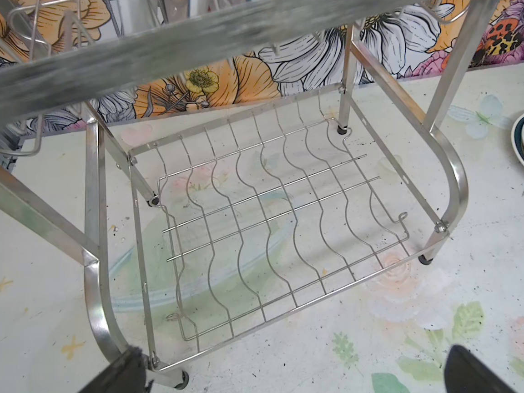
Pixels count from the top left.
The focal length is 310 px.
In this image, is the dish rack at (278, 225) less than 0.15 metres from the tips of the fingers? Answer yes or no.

No.

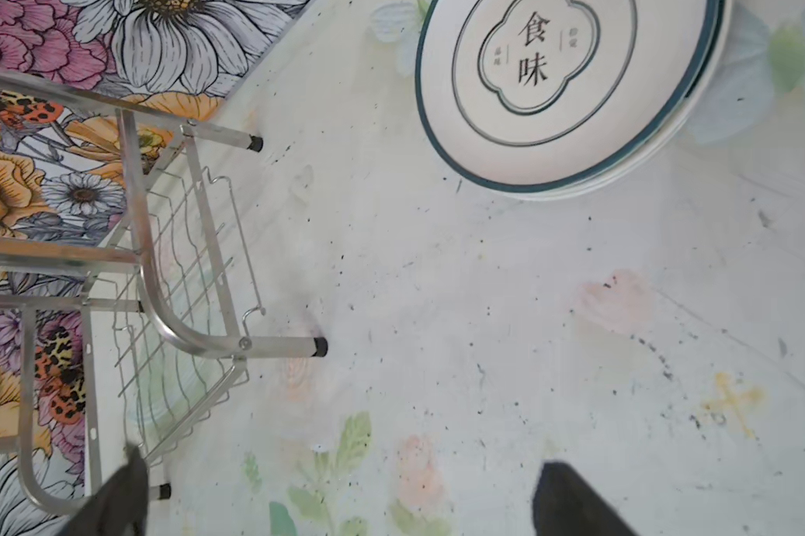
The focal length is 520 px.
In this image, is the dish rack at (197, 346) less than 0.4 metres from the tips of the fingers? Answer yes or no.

Yes.

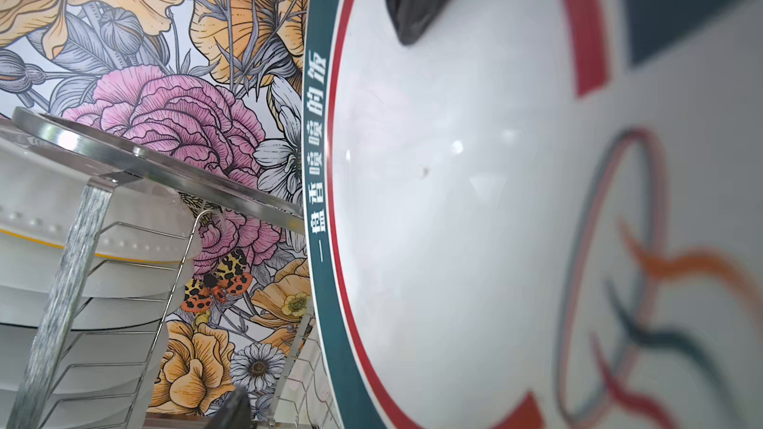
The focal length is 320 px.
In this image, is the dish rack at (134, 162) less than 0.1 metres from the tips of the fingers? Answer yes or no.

No.

